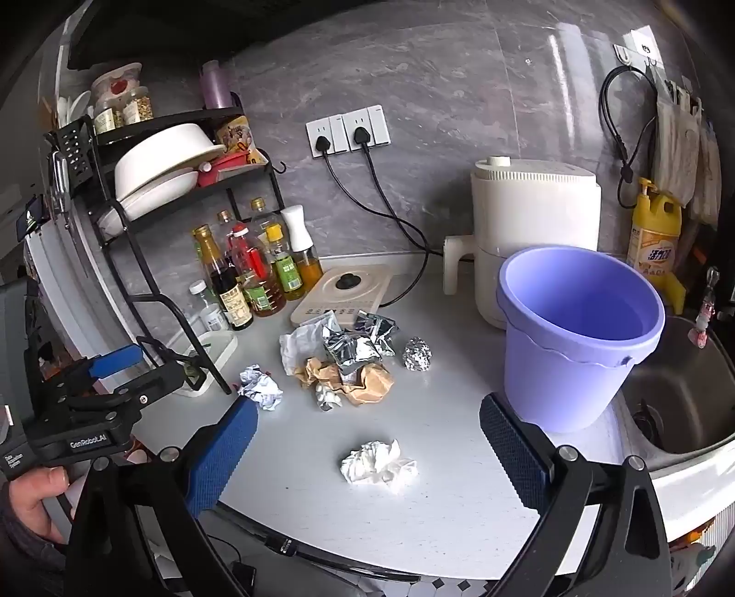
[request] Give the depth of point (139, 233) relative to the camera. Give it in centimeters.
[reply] 42.1
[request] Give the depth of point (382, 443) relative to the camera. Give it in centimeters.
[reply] 30.2
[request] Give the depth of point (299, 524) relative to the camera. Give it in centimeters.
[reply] 24.2
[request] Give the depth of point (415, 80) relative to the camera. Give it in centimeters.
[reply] 39.9
